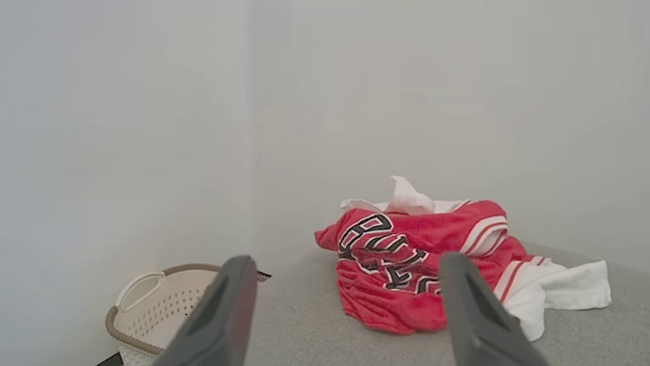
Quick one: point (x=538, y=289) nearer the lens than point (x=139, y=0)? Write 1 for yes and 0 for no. 1
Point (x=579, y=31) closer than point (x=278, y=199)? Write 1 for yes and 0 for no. 1
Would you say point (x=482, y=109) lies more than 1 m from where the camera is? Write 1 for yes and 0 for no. 0
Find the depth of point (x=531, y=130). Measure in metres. ~0.646 m
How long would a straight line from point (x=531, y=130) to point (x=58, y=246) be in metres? ~0.697 m
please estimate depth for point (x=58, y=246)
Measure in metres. ~0.676 m
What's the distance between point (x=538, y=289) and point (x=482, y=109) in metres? ~0.358 m
